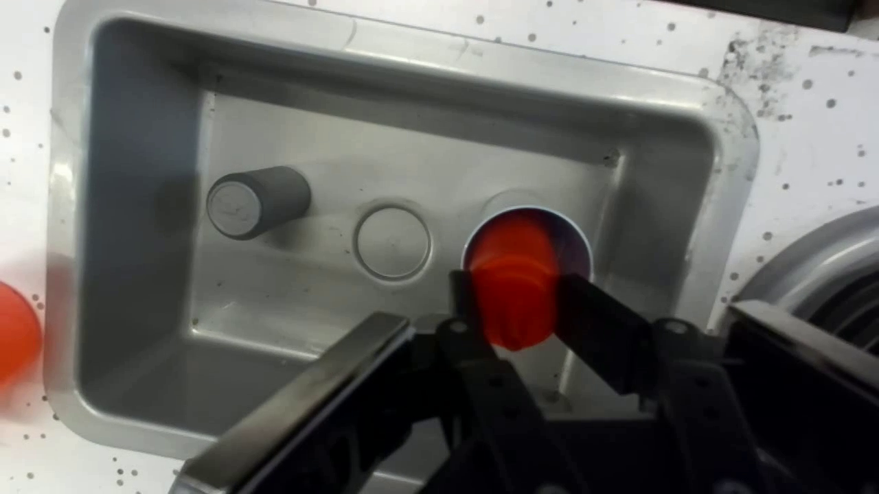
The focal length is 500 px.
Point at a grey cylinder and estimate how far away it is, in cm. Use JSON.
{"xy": [258, 202], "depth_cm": 20.4}
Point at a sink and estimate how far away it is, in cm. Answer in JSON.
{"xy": [412, 49], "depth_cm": 17.5}
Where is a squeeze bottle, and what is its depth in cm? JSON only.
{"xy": [514, 301], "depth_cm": 16.4}
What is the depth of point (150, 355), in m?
0.248
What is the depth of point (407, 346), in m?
0.118
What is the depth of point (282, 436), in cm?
8.7
